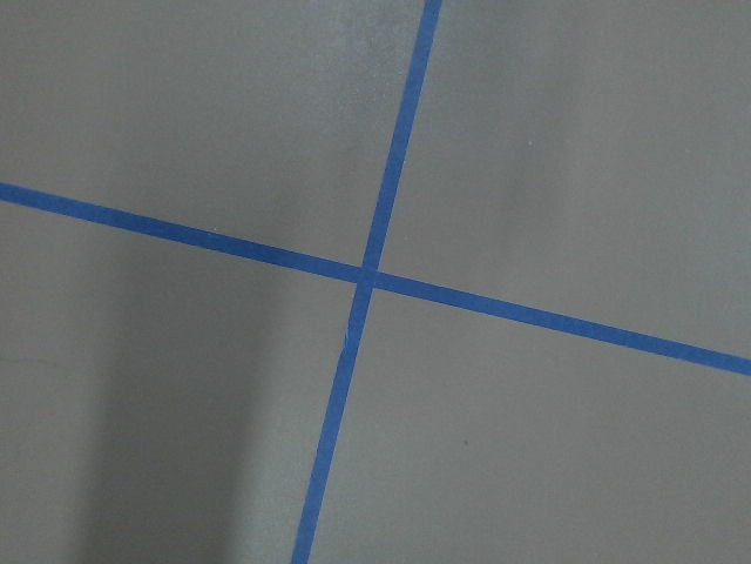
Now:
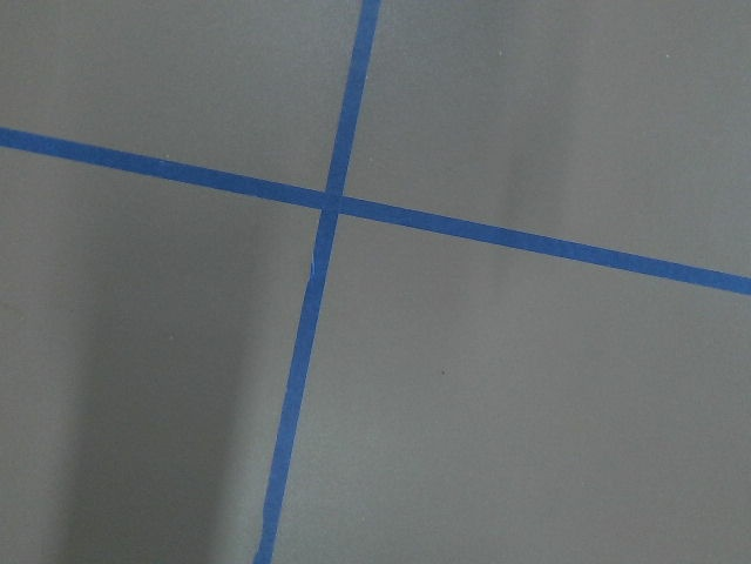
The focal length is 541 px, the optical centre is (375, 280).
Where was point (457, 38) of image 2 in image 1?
[490, 127]
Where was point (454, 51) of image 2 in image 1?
[487, 139]
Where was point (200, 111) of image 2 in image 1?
[247, 187]
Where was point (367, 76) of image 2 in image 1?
[405, 161]
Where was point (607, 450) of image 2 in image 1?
[619, 522]
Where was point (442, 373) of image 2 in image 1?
[465, 442]
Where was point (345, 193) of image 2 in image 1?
[380, 269]
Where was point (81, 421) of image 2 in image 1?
[119, 478]
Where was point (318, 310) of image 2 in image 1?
[350, 379]
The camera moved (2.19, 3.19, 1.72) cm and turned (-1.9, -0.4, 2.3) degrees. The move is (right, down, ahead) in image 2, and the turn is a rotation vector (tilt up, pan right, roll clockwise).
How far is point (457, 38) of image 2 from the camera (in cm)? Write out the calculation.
In image 1: (490, 127)
Lens distortion: small
Corrected for the turn = (490, 127) rotated by (1.9, 0.4, -2.3) degrees = (488, 103)
Disparity in y = 103 - 38 = 65 px
Pixels from centre = 103 - 280 = -177 px
Depth = (focal length · move down - pixels from centre · move ahead) / disparity = (541 · 3.19 - (-177) · 1.72) / 65 = (1725.79 - (-304.44)) / 65 = 2030.23 / 65 = 31.2 cm
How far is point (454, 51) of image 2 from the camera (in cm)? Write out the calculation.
In image 1: (487, 139)
Lens distortion: small
Corrected for the turn = (487, 139) rotated by (1.9, 0.4, -2.3) degrees = (486, 115)
Disparity in y = 115 - 51 = 64 px
Pixels from centre = 115 - 280 = -165 px
Depth = (focal length · move down - pixels from centre · move ahead) / disparity = (541 · 3.19 - (-165) · 1.72) / 64 = (1725.79 - (-283.8)) / 64 = 2009.59 / 64 = 31.4 cm
